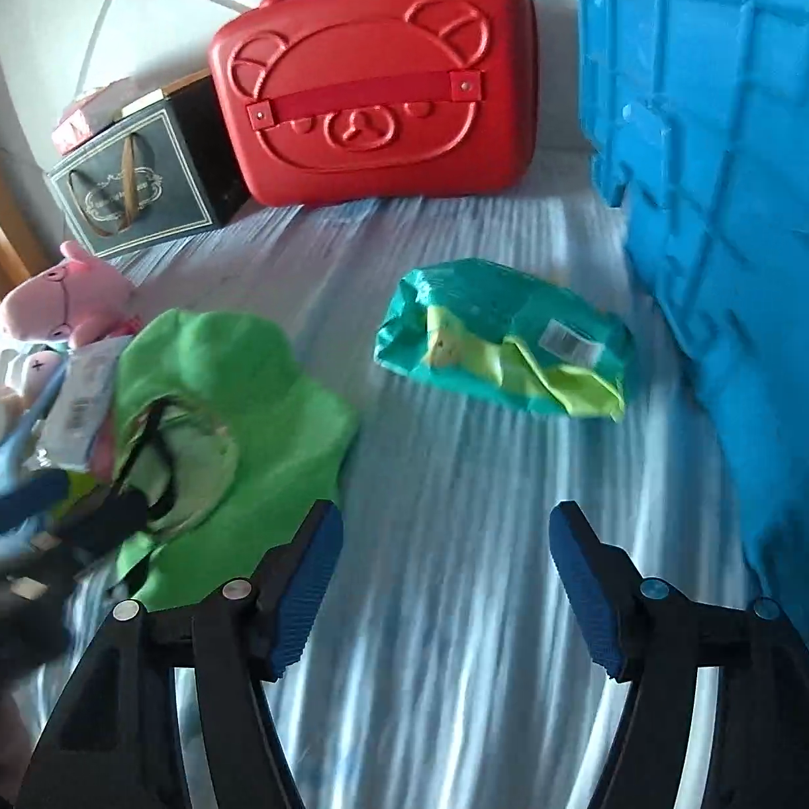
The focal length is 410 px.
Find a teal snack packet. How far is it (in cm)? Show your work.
Position in the image: (508, 339)
Edge pixels: (389, 301), (629, 374)
Span in pixels = sqrt((629 - 389)**2 + (374 - 301)**2) = 251 px
True span ~ 13.6 cm
Distance = focal length * true span / span in pixels = 410 * 13.6 / 251 = 22.2 cm
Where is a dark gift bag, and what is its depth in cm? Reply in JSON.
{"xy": [129, 192], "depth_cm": 32.7}
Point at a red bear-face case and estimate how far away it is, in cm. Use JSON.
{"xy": [375, 81], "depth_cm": 25.2}
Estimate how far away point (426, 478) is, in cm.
20.8
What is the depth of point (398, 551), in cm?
18.7
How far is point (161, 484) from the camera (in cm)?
18.4
